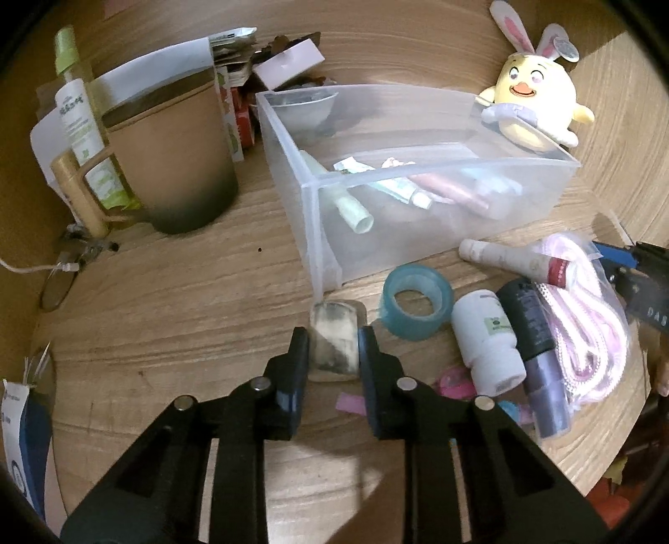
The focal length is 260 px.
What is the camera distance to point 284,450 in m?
0.096

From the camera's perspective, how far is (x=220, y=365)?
12.1 centimetres

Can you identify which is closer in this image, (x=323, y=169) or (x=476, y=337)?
(x=476, y=337)

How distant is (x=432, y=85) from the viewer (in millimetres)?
314

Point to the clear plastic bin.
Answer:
(418, 176)

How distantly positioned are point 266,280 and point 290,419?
0.101 metres

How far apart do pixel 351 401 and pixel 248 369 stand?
0.180 feet

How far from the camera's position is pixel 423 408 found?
6.3 cm

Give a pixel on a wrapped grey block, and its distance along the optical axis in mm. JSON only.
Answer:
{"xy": [334, 341], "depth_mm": 120}

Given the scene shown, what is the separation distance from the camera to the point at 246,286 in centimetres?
15.2

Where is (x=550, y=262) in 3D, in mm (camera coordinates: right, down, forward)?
(119, -5, 105)

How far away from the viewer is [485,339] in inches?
4.00

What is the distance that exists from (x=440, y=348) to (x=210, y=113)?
0.204 metres

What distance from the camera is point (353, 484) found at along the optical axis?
3.39 inches

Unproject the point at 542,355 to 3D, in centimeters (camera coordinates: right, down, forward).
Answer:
(10.1, 4.1, 9.0)

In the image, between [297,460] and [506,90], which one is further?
[506,90]

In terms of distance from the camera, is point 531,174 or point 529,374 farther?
point 531,174

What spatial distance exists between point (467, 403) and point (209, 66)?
9.15 inches

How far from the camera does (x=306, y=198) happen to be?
0.087m
